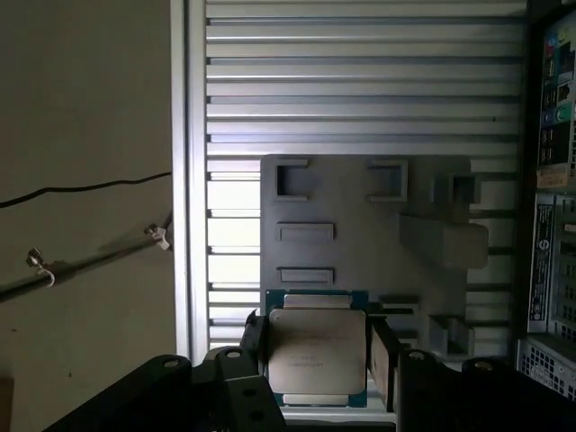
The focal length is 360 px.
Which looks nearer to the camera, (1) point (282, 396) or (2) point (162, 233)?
(1) point (282, 396)

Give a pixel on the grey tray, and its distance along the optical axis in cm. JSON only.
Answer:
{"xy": [360, 207], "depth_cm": 36.8}

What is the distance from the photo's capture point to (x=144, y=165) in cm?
120.2

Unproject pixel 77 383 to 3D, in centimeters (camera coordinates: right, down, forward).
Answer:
(-75.9, 58.9, 126.6)

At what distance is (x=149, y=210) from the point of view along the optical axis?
1.204 m

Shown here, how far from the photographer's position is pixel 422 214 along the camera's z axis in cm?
36.8

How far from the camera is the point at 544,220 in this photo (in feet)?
1.153

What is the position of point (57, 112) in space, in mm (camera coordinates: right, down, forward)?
(-791, -367, 1202)

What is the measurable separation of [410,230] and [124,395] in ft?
0.943

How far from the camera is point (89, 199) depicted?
3.976 ft

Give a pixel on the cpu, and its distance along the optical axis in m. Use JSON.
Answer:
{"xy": [317, 355], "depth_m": 0.154}

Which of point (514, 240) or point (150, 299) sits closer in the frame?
point (514, 240)

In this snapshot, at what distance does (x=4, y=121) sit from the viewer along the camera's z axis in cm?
120.8

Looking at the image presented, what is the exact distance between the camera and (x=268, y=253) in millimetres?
372

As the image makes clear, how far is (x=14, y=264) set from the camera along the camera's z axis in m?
1.231

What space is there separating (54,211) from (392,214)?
1.251 m

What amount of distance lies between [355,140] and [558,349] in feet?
0.901

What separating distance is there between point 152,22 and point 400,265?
3.978ft
